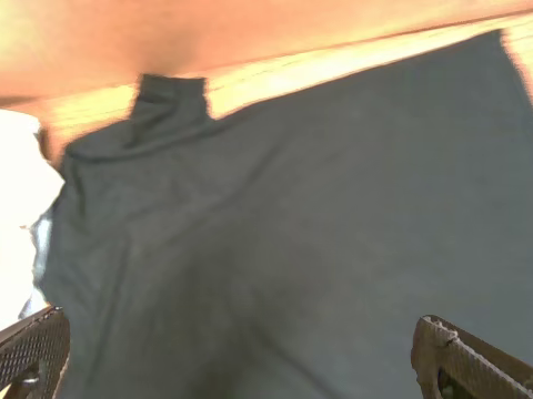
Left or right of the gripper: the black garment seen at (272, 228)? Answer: right
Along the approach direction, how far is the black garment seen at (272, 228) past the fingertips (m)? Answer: 0.297 m
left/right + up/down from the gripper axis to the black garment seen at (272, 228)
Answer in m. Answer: right by 0.034 m / down by 0.145 m
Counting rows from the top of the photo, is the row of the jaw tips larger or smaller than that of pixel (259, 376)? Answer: smaller
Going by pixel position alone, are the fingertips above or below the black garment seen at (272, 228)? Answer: below
